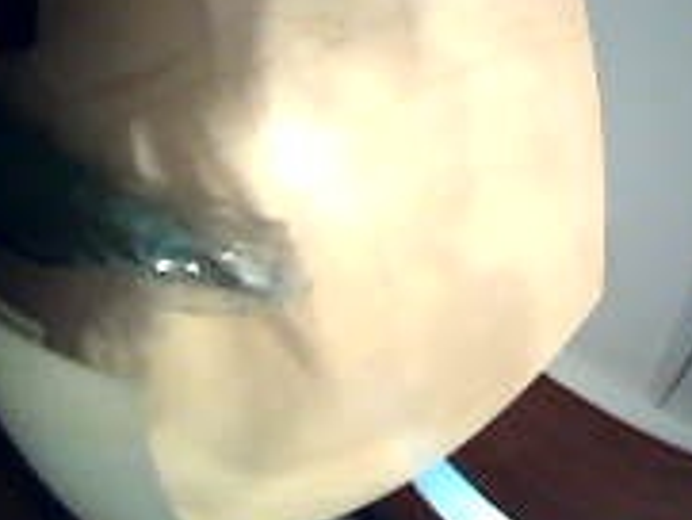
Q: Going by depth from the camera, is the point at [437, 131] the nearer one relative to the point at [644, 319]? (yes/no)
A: Yes.
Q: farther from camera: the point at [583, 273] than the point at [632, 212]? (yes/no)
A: No.
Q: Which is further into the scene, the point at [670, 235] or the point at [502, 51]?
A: The point at [670, 235].
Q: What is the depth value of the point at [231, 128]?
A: 6.3 cm.
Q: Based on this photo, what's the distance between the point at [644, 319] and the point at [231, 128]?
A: 110.0 cm.
